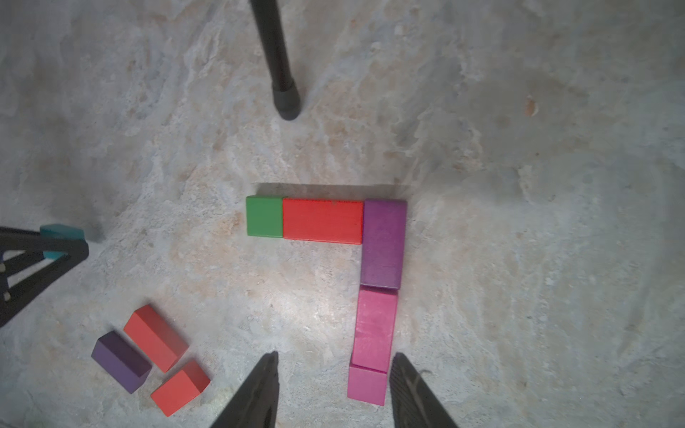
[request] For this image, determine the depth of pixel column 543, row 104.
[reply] 14.9 centimetres.
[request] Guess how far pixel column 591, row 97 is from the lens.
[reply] 14.4 centimetres.
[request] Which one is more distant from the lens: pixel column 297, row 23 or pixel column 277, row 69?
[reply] Pixel column 297, row 23.
